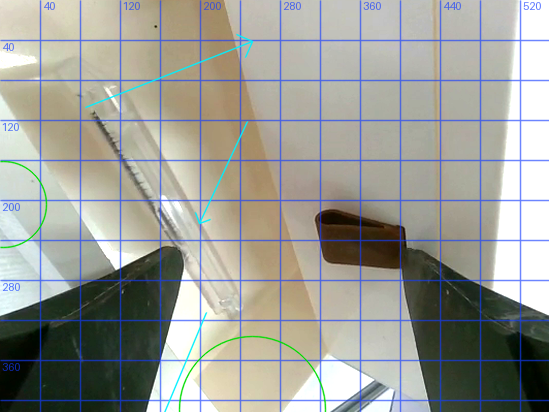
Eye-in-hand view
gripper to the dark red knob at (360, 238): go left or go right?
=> right
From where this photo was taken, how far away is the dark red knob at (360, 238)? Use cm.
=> 15.5
